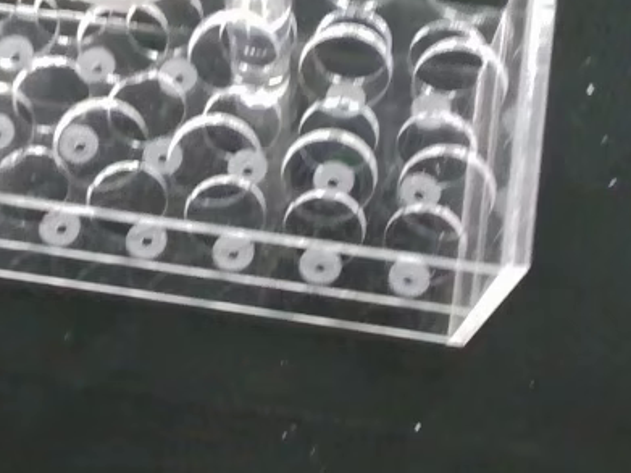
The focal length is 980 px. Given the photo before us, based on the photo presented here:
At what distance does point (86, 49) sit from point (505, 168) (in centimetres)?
13.3

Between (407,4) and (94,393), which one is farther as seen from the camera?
(407,4)

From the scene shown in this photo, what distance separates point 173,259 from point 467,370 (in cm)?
8.4

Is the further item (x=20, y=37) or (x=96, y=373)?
(x=20, y=37)

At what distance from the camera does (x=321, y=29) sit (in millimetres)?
286

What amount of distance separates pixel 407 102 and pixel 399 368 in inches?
2.97

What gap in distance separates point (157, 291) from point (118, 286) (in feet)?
0.035

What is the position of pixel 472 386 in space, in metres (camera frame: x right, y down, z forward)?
(0.041, 0.039, 0.260)

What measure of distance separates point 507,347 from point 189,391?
85mm

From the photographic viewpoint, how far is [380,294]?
0.866 ft

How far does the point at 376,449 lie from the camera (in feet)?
0.831

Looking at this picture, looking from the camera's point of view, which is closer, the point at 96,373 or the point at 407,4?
the point at 96,373

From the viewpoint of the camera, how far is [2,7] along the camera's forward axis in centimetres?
28.6

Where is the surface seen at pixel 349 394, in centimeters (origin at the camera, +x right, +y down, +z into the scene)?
(0.9, 4.2, 25.8)

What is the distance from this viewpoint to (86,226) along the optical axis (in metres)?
0.267

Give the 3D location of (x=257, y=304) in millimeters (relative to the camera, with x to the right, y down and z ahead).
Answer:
(-16, 18, 263)

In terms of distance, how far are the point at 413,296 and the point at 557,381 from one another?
43mm

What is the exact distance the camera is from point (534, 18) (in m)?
0.211

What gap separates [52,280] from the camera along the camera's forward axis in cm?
26.4

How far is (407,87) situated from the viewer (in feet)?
0.925

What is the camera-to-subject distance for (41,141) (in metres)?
0.274
